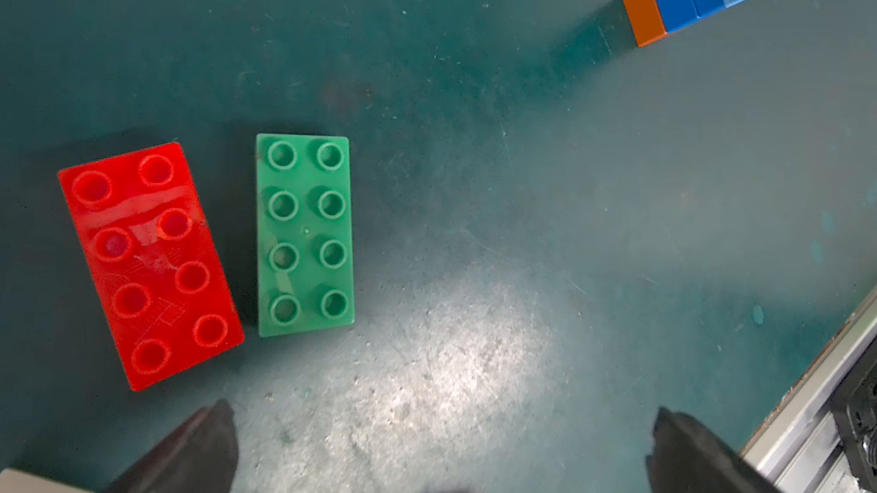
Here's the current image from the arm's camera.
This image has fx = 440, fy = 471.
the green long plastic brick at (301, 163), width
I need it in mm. It's about 30 mm across.
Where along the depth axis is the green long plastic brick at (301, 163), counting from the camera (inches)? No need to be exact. Roughly 6 in from the viewpoint.
